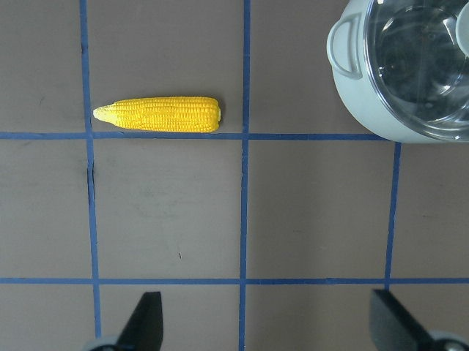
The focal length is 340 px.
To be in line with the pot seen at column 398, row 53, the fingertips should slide 21.1 cm right.
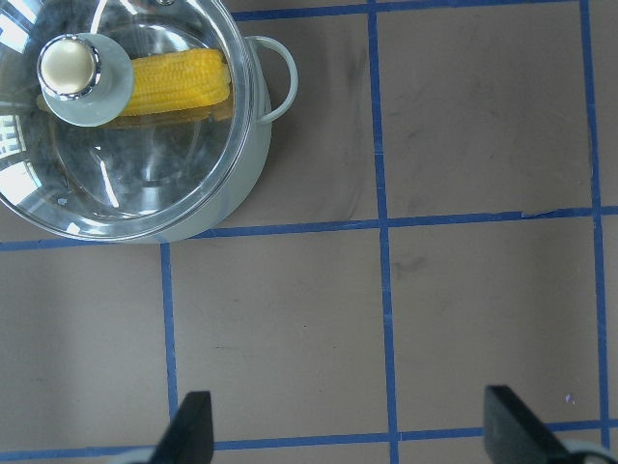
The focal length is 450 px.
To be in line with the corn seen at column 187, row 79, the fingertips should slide 12.2 cm left.
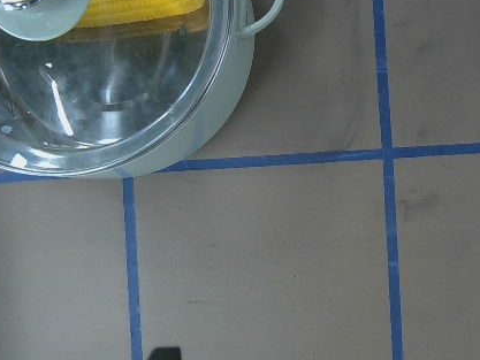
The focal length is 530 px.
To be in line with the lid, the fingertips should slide 20.0 cm left.
